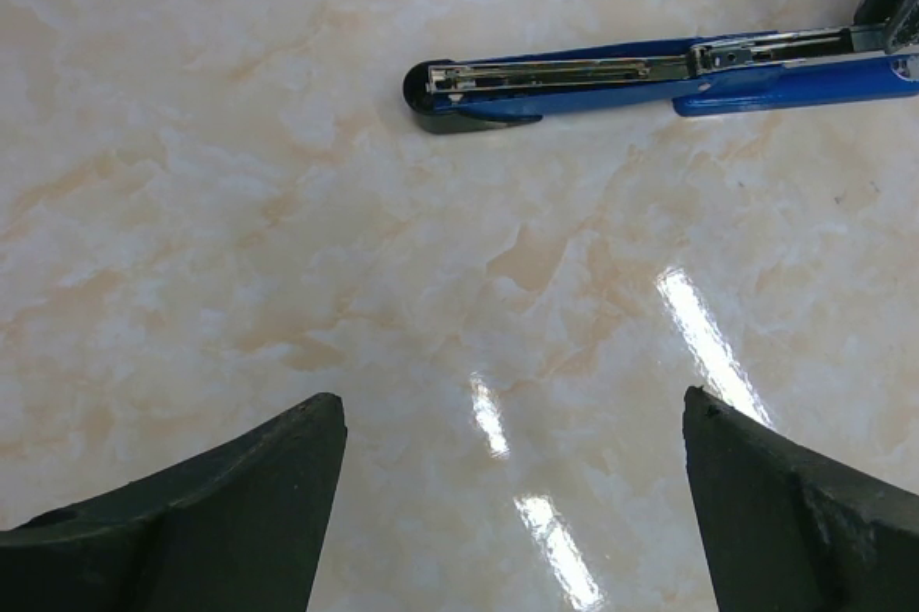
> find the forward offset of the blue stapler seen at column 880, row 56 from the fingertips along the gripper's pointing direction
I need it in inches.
8.9 in
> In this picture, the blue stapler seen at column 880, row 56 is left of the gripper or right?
Right
